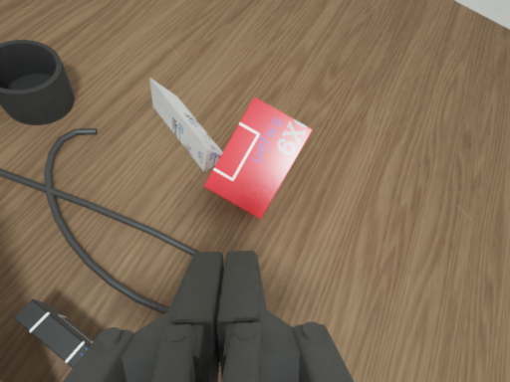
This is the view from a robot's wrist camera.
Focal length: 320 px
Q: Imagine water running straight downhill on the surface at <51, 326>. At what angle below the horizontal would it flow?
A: 0°
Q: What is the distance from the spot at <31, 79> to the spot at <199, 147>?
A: 0.182 m
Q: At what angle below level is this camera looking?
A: 62°
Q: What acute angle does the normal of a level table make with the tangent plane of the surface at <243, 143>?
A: 58°
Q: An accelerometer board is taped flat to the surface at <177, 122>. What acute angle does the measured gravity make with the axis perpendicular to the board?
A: 89°
